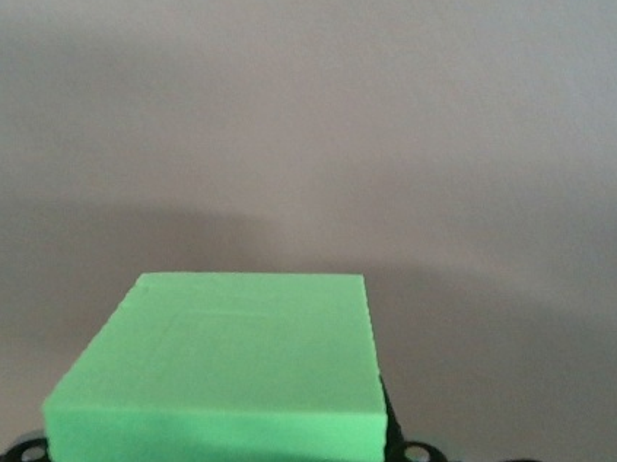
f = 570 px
In this photo, does the spot at pixel [420, 131] lie less than 4.9 inches from the point the shot was taken from? (yes/no) Answer: no
Has the spot at pixel [576, 427] got more than 7 inches of space between it and the camera? (yes/no) Answer: yes
Looking at this photo, what's the depth of the spot at pixel [158, 169]? Answer: about 8.7 inches
What depth does the camera see the spot at pixel [111, 112] at? Answer: about 8.5 inches
The spot at pixel [45, 15] further away than the spot at pixel [511, 456]? (yes/no) Answer: no
What depth does the camera see the spot at pixel [250, 347] at? Answer: about 4.5 inches
